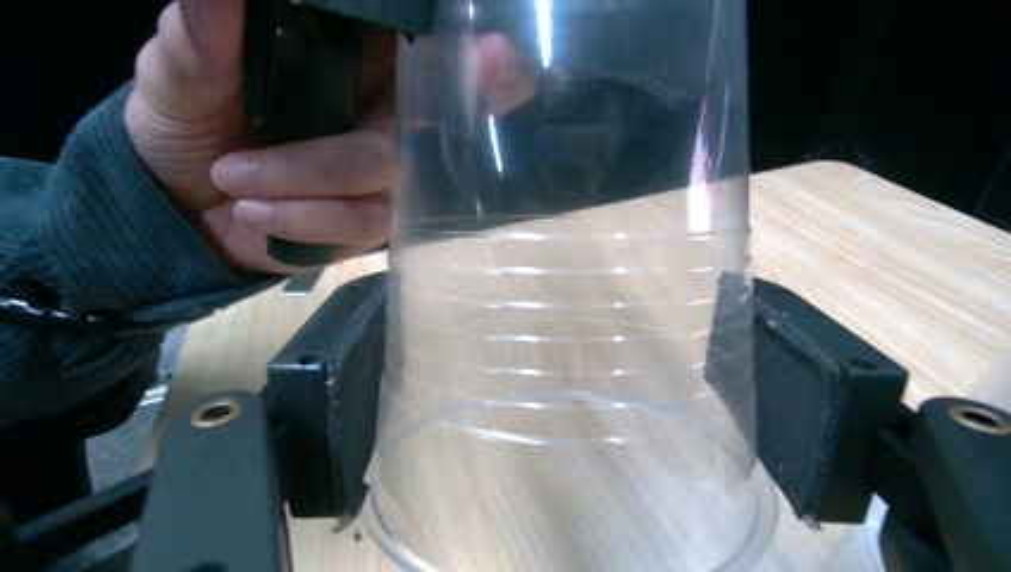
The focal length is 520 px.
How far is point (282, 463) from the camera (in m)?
0.069
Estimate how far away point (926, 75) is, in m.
1.097
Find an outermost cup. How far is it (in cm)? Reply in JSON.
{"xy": [563, 461], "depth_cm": 6.8}
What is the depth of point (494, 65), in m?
0.082
